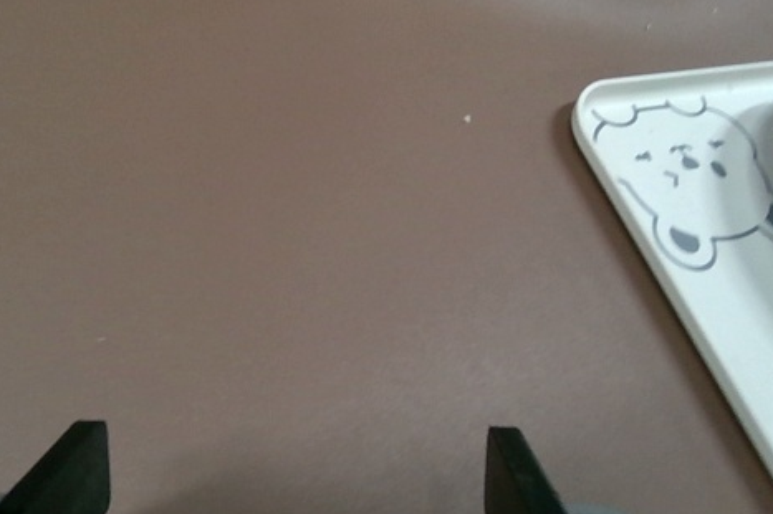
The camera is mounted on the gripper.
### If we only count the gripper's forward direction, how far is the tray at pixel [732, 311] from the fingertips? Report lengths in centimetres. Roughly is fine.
14 cm

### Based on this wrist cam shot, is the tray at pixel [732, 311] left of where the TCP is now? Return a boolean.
false

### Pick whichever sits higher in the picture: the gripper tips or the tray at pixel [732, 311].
the tray at pixel [732, 311]

